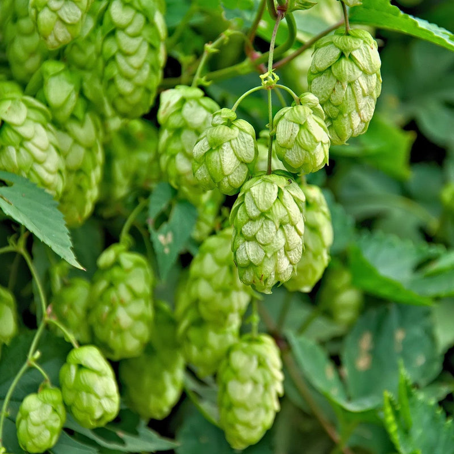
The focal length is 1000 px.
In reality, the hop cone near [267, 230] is 0.02 m wide.
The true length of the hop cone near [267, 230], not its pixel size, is 0.04 m.
